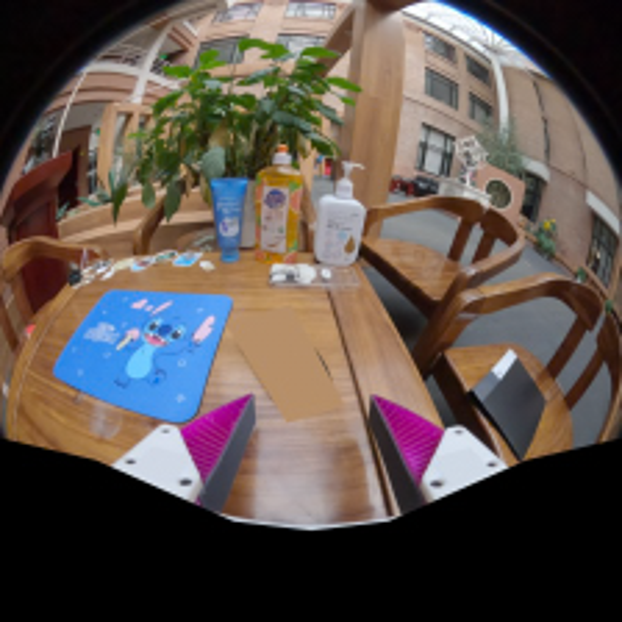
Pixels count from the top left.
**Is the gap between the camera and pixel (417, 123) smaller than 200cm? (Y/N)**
N

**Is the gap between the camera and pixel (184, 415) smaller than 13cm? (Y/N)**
N

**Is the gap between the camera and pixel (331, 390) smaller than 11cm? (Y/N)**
N

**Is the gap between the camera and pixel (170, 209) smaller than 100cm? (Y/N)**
Y

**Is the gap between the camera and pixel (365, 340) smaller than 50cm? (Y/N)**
Y

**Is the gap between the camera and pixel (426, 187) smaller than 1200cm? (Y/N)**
Y

